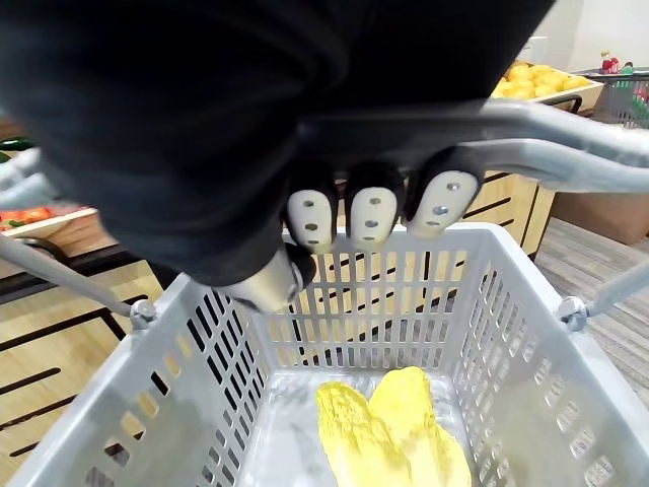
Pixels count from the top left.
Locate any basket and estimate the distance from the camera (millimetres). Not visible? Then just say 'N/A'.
(184, 346), 223mm

